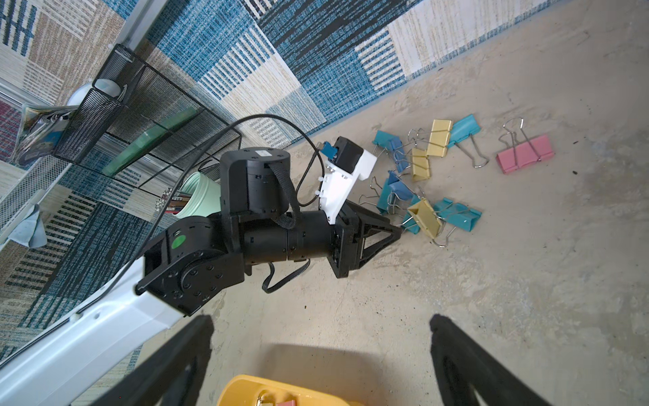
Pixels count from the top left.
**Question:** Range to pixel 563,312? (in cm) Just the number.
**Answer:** 21.9

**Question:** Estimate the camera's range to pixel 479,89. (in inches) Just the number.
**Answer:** 15.0

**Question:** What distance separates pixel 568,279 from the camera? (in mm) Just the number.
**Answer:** 226

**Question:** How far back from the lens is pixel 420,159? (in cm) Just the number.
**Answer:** 37.1

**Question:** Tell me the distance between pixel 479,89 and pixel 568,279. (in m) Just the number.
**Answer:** 0.291

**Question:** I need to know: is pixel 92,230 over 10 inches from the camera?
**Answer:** yes

